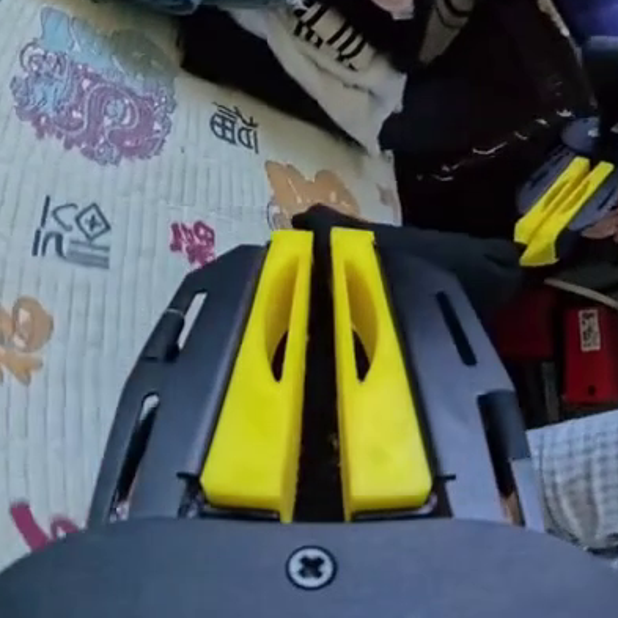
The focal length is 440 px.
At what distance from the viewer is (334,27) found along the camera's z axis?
44.7cm

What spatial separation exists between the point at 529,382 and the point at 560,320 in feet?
0.566

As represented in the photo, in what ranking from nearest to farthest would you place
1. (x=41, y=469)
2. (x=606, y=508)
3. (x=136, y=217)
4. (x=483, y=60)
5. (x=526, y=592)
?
(x=526, y=592) → (x=41, y=469) → (x=136, y=217) → (x=606, y=508) → (x=483, y=60)

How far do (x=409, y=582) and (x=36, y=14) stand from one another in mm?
467

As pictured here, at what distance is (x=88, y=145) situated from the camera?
32.0 centimetres

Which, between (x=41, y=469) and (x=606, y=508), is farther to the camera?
(x=606, y=508)

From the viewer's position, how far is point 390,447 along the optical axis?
7.2 centimetres

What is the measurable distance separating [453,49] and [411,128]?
0.187 metres

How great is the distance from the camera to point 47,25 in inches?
12.00

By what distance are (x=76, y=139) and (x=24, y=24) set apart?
0.425 ft

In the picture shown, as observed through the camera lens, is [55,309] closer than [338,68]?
Yes

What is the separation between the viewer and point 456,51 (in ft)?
2.365

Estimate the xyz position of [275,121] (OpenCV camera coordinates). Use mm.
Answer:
(-40, -219, 488)

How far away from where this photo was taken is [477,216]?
2.591ft

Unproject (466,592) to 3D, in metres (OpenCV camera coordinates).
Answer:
(0.019, 0.037, 0.049)

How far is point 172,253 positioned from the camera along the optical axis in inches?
14.04

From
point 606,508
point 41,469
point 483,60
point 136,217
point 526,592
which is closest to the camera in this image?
point 526,592

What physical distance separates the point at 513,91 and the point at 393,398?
734mm

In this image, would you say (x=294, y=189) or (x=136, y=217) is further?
(x=294, y=189)

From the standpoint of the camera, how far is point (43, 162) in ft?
0.954

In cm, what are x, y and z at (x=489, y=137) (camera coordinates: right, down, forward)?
(30.3, -27.5, 65.3)

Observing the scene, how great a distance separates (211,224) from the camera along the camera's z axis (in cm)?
39.1

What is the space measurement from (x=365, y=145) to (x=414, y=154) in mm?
230
